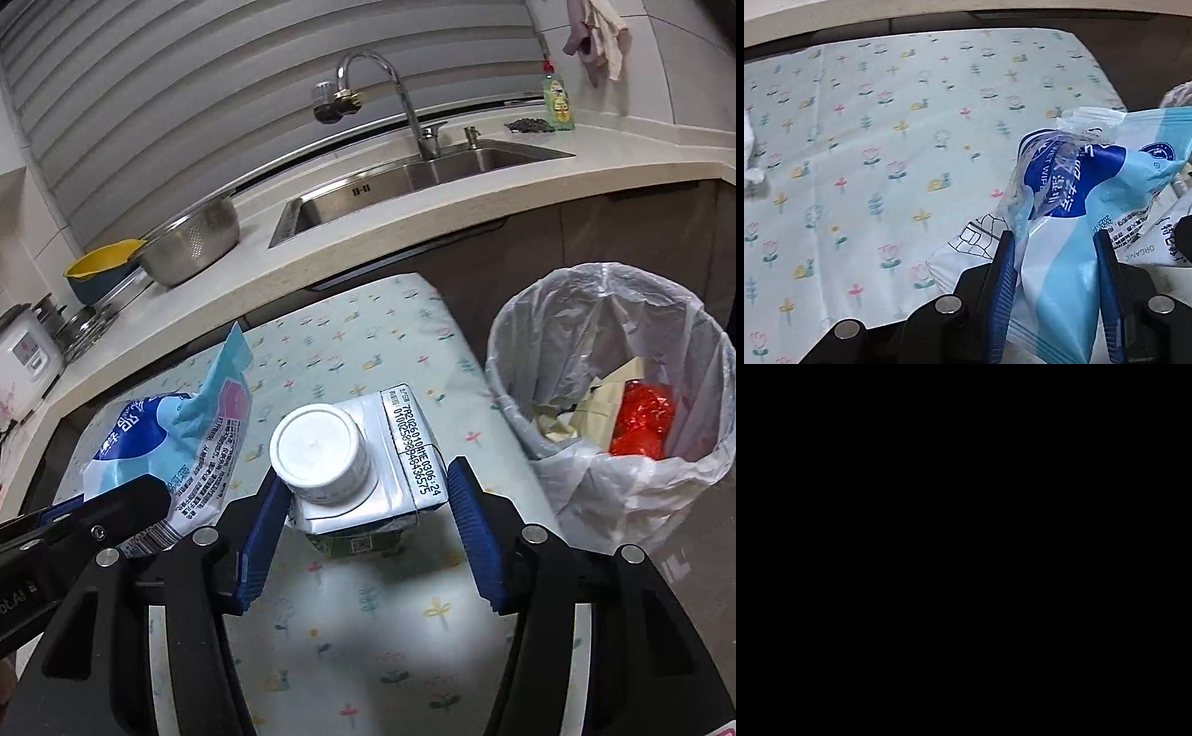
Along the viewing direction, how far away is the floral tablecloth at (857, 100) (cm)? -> 34.6 cm
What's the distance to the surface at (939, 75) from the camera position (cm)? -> 36.5 cm
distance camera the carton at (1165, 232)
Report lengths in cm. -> 15.2 cm
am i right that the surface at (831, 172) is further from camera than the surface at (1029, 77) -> no
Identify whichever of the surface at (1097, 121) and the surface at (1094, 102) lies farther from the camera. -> the surface at (1094, 102)
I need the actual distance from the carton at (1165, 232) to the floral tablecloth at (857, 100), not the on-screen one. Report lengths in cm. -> 31.1 cm
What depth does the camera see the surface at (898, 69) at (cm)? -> 37.2 cm
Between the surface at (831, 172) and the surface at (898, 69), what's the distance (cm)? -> 14.7 cm
